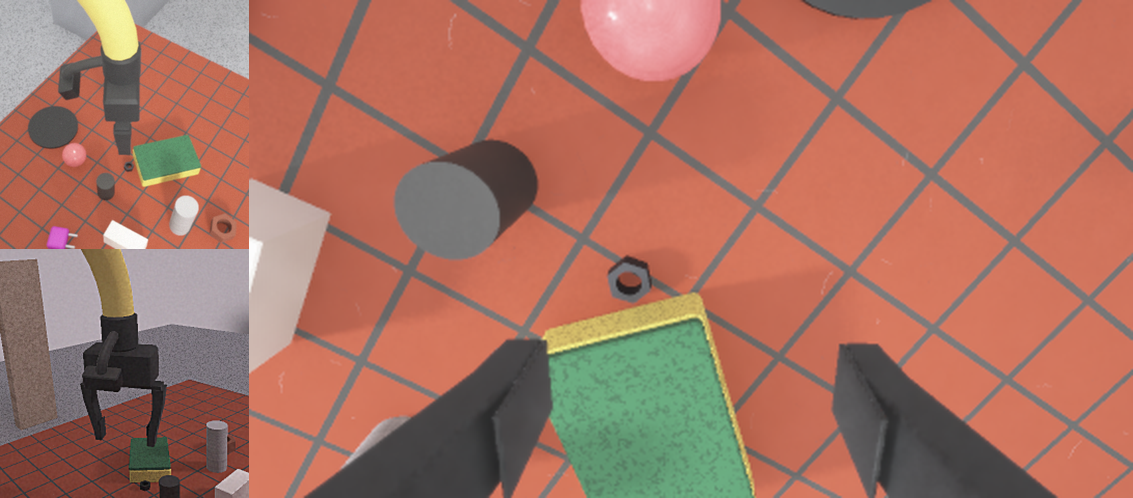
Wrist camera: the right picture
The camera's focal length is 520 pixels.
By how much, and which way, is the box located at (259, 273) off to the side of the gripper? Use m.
0.15 metres to the left
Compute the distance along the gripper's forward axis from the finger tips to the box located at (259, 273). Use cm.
Around 5 centimetres
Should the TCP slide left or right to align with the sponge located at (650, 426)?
Left
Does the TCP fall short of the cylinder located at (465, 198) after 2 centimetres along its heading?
Yes
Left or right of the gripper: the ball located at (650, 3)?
Left
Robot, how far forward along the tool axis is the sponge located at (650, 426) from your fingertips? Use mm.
Around 62 millimetres
